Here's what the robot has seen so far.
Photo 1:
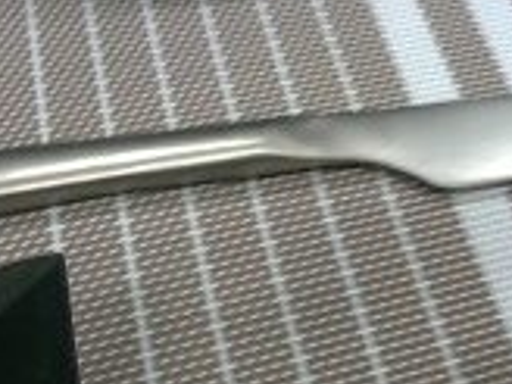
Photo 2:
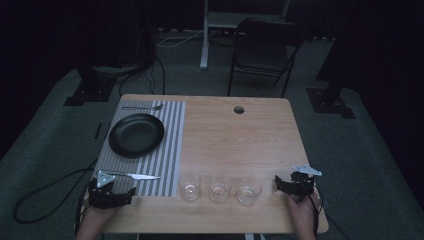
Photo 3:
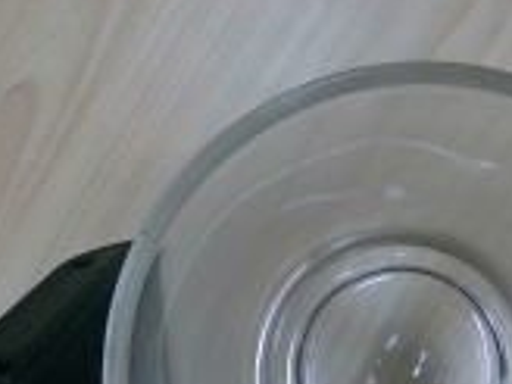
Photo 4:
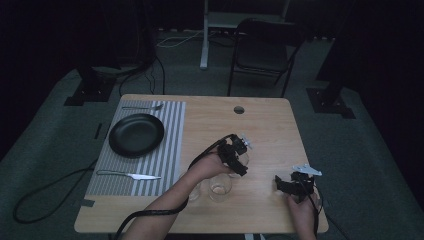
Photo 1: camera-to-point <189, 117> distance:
5.8 in
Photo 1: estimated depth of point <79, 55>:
6.2 in
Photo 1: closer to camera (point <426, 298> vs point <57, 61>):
point <426, 298>
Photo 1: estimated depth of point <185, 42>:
6.3 in
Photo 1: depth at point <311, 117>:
5.4 in
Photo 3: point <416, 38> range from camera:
8.3 in
